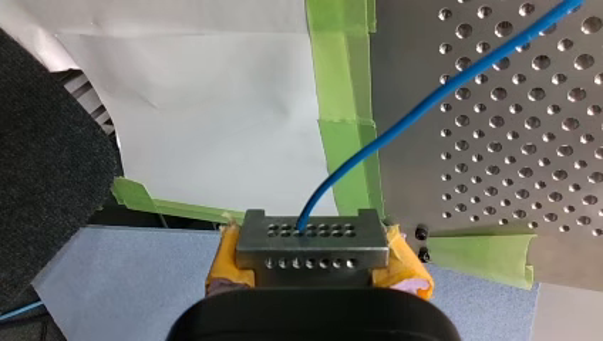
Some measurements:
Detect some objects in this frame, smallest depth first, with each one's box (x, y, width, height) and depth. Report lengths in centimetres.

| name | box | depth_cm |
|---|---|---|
| green tape | [306, 0, 78, 216] | 26.6 |
| green tape | [427, 234, 108, 56] | 33.9 |
| black screw | [415, 226, 13, 14] | 36.0 |
| white paper sheet | [60, 34, 267, 181] | 36.5 |
| black screw | [418, 247, 13, 16] | 37.5 |
| white paper sheet | [0, 0, 78, 71] | 40.1 |
| green tape | [112, 178, 133, 45] | 51.7 |

